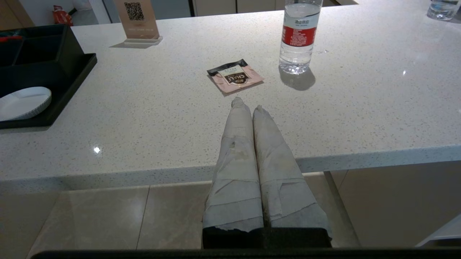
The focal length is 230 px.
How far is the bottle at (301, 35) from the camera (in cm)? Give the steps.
Real span: about 5.9 cm
Endpoints: (282, 34), (314, 37)
Span in pixels = sqrt((314 - 282)^2 + (37 - 34)^2) = 32 px
Distance from the camera = focal length * real span / span in pixels = 230 * 5.9 / 32 = 42.4 cm
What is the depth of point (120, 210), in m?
1.221
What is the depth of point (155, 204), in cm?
124.1
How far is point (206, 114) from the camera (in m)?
0.408
